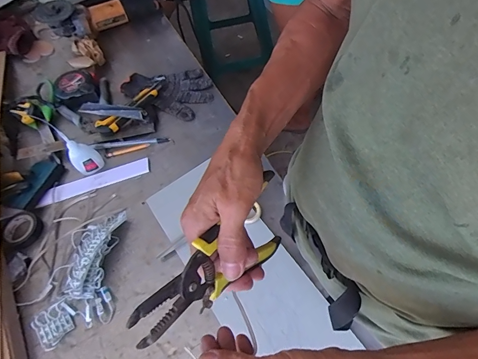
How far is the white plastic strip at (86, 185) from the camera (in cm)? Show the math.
Opposite edges: (40, 200), (149, 164)
True size ≈ 21.2 cm
Size in pixels = sqrt((149 - 40)^2 + (200 - 164)^2) = 115 px
Focal length ≈ 340 px
Distance from the camera = focal length * true size / size in pixels = 340 * 21.2 / 115 = 62.7 cm
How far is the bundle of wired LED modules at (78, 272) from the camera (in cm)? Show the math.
Opposite edges: (125, 210), (45, 352)
True size ≈ 24.9 cm
Size in pixels = sqrt((125 - 45)^2 + (352 - 210)^2) = 163 px
Distance from the camera = focal length * true size / size in pixels = 340 * 24.9 / 163 = 51.9 cm
